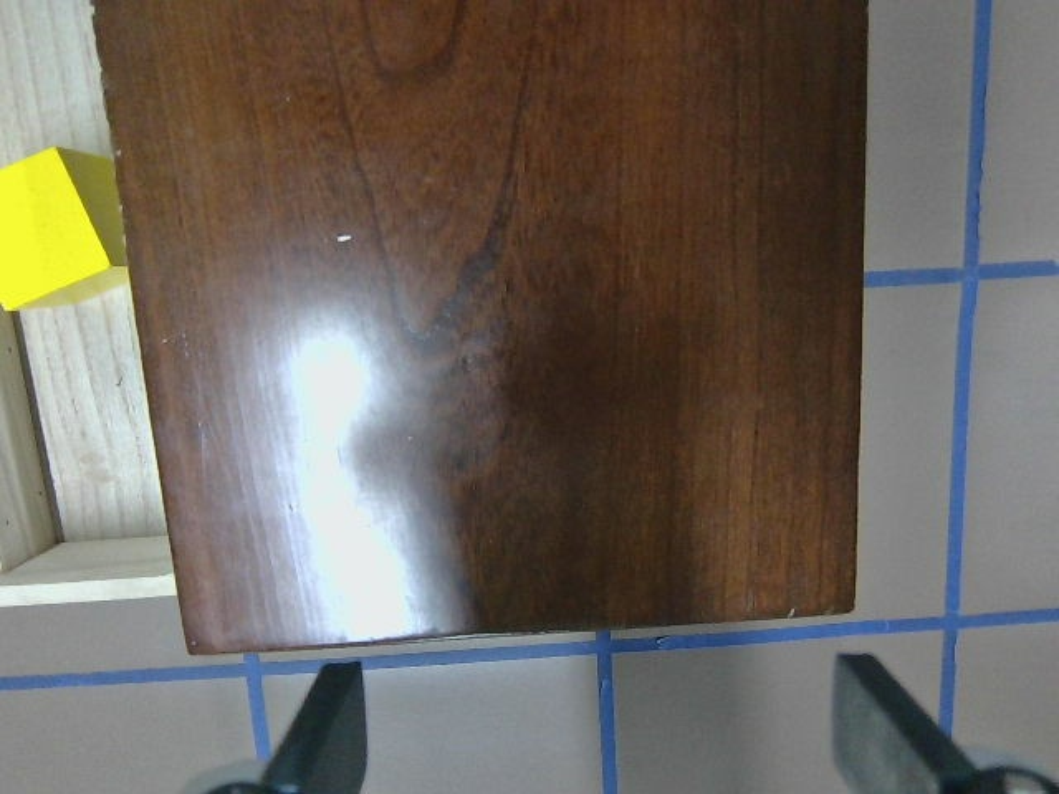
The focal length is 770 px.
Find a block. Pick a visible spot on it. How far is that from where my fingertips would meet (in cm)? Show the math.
Where the fingertips would meet: pixel (593, 675), depth ≈ 16.0 cm
Block: pixel (60, 207), depth ≈ 30.0 cm
Forward = object depth - fingertip depth = 30.0 - 16.0 = 14.0 cm
Right of the fingertips ≈ -19.8 cm
Down from the fingertips ≈ -13.3 cm
Distance = √(forward² + right² + down²) = √(14.0² + (-19.8)² + (-13.3)²) = 27.7 cm
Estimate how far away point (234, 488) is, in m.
0.28
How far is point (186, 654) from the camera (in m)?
0.52
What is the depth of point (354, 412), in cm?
27.8
